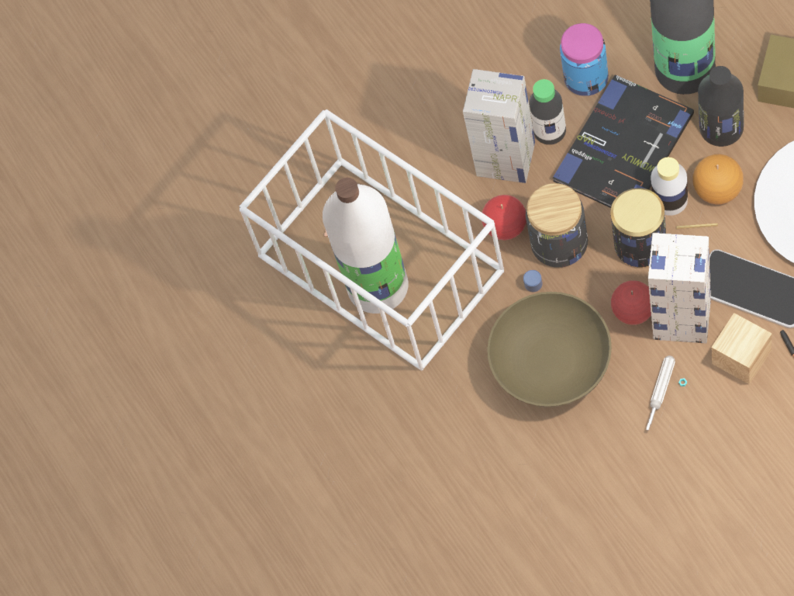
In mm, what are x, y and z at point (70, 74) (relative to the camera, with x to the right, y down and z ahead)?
(-491, -336, 3879)

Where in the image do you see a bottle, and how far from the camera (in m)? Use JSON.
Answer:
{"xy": [720, 107], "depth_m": 3.593}

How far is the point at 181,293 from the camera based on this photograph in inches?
145.88

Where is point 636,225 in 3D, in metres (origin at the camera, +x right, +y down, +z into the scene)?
(0.329, -0.099, 3.537)

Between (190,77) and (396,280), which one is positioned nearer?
(396,280)

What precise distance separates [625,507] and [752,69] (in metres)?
0.694

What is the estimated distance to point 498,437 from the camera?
355.4 cm

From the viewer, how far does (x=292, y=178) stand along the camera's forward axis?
3.650 m

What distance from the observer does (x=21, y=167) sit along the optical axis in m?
3.824

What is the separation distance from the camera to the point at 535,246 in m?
3.611

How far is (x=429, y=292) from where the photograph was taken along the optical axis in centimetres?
365.7

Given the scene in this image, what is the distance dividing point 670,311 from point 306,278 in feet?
1.698

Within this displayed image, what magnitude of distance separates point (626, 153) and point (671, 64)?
14.2 cm

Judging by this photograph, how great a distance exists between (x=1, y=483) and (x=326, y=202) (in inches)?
24.45

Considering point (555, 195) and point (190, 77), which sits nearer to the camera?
point (555, 195)

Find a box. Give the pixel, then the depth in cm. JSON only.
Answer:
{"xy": [679, 287], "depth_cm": 341.2}

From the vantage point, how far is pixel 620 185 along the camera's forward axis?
12.058 feet

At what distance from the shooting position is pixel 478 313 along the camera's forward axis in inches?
143.09
